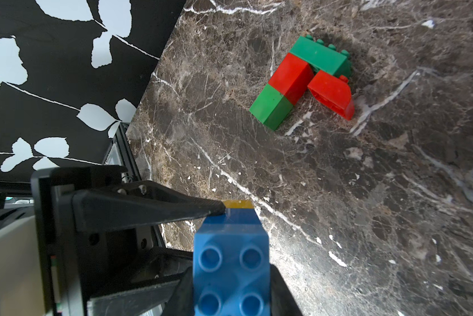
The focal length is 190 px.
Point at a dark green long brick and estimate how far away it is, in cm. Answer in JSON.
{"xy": [320, 55], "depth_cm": 20.0}
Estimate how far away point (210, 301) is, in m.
0.08
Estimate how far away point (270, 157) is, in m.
0.26
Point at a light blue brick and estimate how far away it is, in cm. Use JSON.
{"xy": [231, 285], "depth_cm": 7.8}
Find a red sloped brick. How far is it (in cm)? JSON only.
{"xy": [330, 92], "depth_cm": 18.8}
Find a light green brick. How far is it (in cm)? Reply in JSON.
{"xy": [272, 105], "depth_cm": 22.9}
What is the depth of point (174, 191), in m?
0.15
